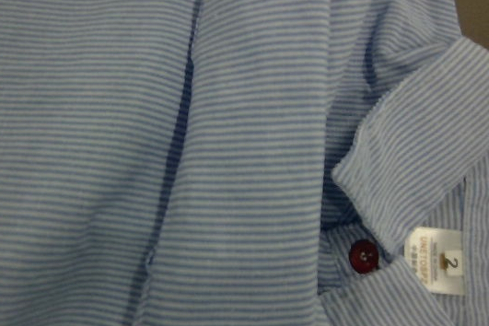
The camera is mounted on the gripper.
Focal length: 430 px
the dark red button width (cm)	1.2
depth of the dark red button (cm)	16.3
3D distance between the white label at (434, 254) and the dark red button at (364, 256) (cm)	3.3
